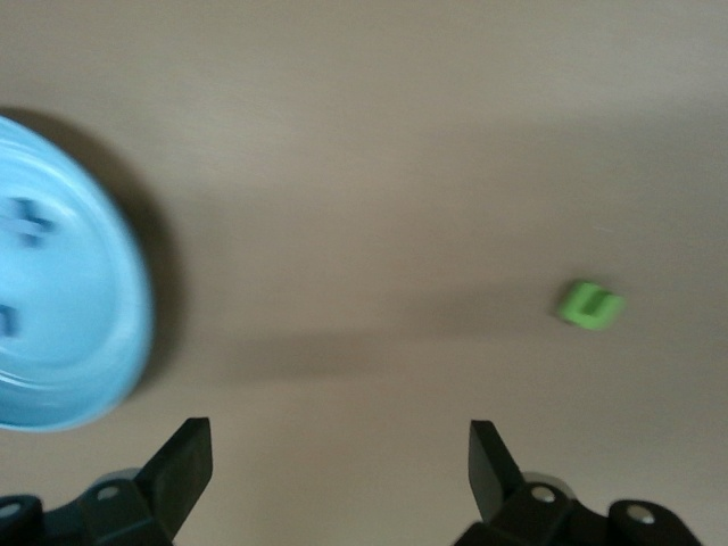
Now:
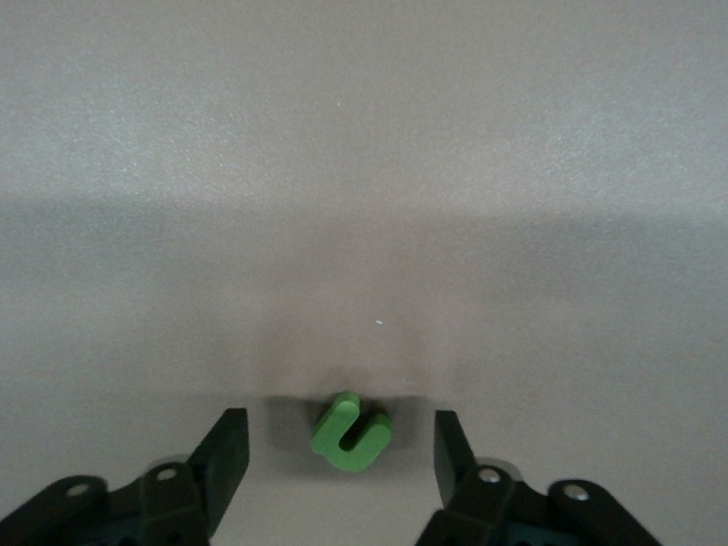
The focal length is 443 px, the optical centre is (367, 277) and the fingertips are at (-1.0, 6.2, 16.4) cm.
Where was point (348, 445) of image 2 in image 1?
[587, 312]
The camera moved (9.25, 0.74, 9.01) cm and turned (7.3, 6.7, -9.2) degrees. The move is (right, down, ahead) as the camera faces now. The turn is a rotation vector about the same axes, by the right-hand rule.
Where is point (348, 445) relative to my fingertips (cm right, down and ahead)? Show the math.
In image 1: (587, 312)
Lens distortion: small
Without the rotation = (587, 312) rotated by (-7.3, -6.7, 9.2) degrees = (517, 396)
Shift in x = 517 - 348 = 169 px
Pixels from centre = 517 - 367 = 150 px
Depth = (focal length * move right - pixels from centre * move ahead) / shift = (443 * 9.25 - 150 * 9.01) / 169 = (4097.75 - 1351.5) / 169 = 2746.25 / 169 = 16.2 cm
Right of the camera = (x - centre x) * depth / focal length = (348 - 367) * 16.2 / 443 = -0.7 cm
Down from the camera = (y - centre y) * depth / focal length = (445 - 277) * 16.2 / 443 = 6.1 cm
From the fingertips = (right, down, depth) - fingertips = (-0.7, 6.1, 16.2) - (-1.0, 6.2, 16.4) = (0.3, -0.1, -0.2) cm
Between the fingers? yes
